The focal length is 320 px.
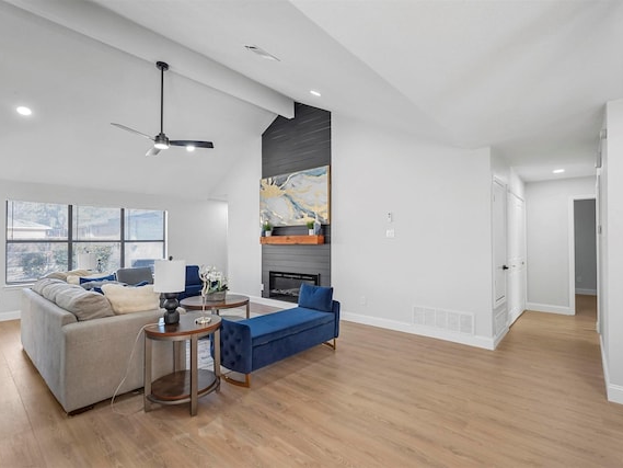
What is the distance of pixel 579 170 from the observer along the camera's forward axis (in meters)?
5.29

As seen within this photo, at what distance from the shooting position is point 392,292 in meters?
4.87

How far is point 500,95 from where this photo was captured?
2.71 meters

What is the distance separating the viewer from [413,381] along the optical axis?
10.1 feet

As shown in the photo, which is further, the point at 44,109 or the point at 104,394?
the point at 44,109

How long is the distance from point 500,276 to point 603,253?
131cm

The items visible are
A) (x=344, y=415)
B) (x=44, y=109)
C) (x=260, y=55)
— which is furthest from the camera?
(x=44, y=109)

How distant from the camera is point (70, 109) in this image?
4714 mm

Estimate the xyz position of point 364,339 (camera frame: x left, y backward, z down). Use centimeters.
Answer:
(-72, -441, 144)

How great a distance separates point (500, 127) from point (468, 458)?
3.04 metres

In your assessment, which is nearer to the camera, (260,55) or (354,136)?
(260,55)

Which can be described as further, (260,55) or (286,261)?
(286,261)

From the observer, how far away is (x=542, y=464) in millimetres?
1970

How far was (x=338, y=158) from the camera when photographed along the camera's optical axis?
18.3 ft

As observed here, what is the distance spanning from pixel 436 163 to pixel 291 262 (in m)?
3.14

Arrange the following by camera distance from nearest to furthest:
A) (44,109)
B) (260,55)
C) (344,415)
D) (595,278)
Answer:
(344,415) < (260,55) < (44,109) < (595,278)

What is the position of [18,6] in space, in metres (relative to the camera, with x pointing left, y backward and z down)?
(2.76, -3.03, -2.14)

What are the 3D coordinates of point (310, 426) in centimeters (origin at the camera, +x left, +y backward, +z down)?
(1, -237, 142)

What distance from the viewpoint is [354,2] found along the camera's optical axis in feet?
5.92

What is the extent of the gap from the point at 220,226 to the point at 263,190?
2662 millimetres

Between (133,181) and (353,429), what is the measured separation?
6.52 m

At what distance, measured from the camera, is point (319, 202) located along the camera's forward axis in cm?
577

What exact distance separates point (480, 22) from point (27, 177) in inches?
279
